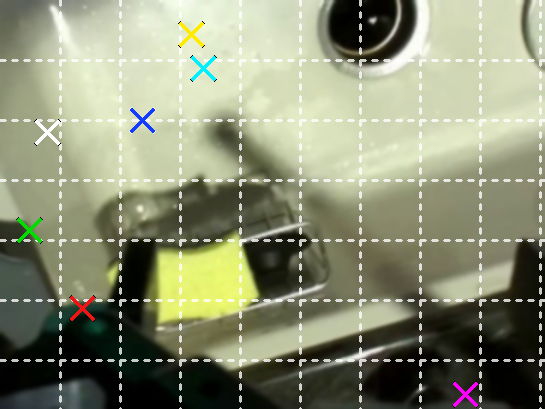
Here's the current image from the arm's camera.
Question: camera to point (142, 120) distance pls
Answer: about 65.6 centimeters

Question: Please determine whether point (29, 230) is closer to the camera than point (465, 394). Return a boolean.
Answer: true

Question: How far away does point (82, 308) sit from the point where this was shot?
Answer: about 11.7 centimeters

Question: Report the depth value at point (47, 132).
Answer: about 59.0 centimeters

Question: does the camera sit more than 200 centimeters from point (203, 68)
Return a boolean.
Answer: false

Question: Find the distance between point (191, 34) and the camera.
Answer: about 63.3 centimeters

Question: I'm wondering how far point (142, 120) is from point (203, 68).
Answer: about 8.1 centimeters

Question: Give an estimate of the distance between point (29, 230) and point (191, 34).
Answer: about 25.7 centimeters

